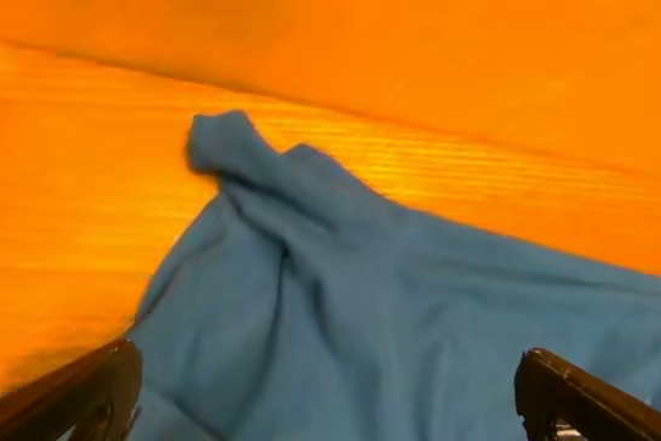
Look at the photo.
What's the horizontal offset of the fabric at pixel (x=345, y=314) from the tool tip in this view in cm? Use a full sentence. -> Lining my fingers up with the fabric takes a sideways move of 1.1 centimetres to the right.
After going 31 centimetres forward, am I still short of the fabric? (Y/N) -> N
